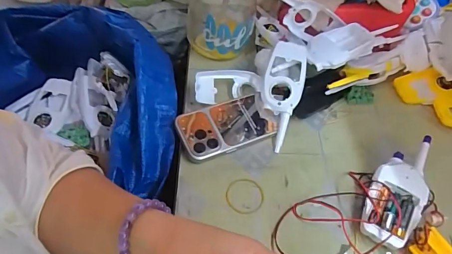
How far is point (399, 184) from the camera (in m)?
0.432
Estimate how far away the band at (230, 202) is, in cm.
45.2
